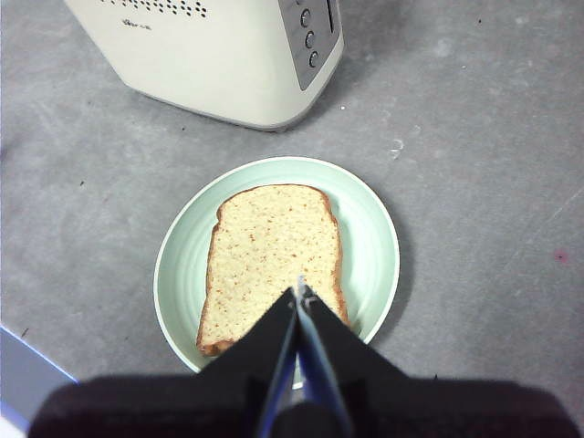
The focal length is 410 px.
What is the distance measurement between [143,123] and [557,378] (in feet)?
1.499

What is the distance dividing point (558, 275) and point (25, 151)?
1.848ft

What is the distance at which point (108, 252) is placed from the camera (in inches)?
15.60

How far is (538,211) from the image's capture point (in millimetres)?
333

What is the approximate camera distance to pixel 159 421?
0.174 ft

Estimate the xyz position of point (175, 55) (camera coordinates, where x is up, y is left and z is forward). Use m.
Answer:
(0.143, 0.108, 0.362)

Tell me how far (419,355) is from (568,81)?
29.5 centimetres

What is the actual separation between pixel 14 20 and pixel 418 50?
63.1cm

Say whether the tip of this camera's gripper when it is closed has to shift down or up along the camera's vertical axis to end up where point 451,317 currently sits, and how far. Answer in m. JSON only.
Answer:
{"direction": "down", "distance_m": 0.048}

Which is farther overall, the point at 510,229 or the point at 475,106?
the point at 475,106

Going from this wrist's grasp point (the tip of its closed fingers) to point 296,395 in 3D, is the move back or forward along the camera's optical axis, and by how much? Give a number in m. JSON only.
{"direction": "forward", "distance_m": 0.149}

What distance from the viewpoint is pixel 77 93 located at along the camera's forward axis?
0.525 metres

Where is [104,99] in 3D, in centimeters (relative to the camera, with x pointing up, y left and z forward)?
(14.5, 23.9, 50.8)

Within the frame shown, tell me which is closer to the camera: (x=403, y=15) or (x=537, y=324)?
(x=537, y=324)

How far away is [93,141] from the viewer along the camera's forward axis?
476 millimetres

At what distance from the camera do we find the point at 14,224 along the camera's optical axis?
438 mm

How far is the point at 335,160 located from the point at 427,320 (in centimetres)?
17.1

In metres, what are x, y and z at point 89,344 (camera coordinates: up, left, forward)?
(-0.109, 0.179, 0.354)

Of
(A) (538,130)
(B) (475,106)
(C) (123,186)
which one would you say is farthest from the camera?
(C) (123,186)

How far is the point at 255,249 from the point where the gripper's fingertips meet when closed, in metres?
0.210

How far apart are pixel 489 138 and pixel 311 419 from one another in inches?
14.38

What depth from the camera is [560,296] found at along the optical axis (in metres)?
0.299

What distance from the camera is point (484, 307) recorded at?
305 mm

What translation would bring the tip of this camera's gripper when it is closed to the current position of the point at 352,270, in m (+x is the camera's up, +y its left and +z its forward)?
(-0.018, -0.044, 0.205)

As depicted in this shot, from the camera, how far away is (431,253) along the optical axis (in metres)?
0.334

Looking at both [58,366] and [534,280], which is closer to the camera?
[534,280]

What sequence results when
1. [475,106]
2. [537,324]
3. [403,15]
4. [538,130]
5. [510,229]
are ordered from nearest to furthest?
[537,324] → [510,229] → [538,130] → [475,106] → [403,15]
